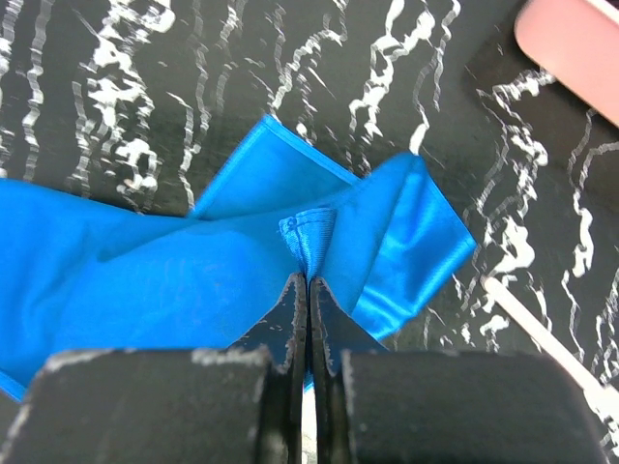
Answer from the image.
For this image, determine the depth of the point at column 114, row 214. Use a full sentence. -> Seen from the camera, the point at column 114, row 214 lies at a depth of 11.6 inches.
Give the depth of the point at column 308, row 143 relative to the camera. Use a full sentence. -> The z-distance from the camera to the point at column 308, row 143 is 12.0 inches.
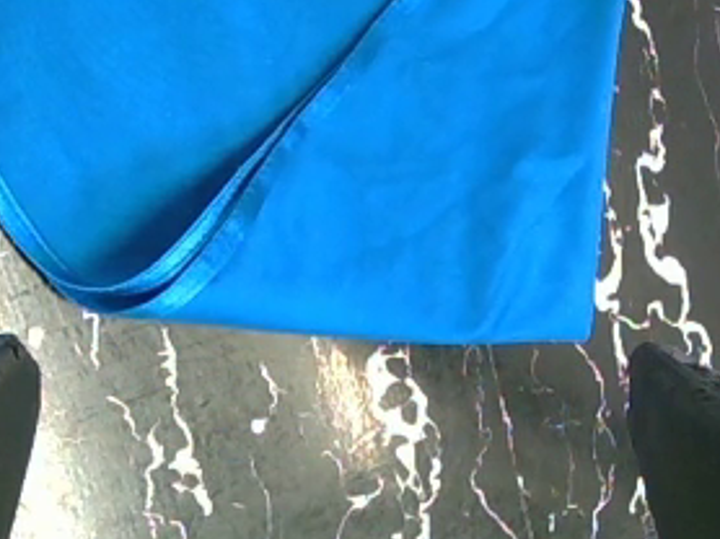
For this image, determine the depth of the point at column 568, row 149. Use a full sentence. -> Seen from the camera, the point at column 568, row 149 lies at a depth of 17.5 inches.
Give the depth of the point at column 161, row 509 relative to the camera. Use a full sentence. -> The z-distance from the camera to the point at column 161, row 509 is 14.0 inches.
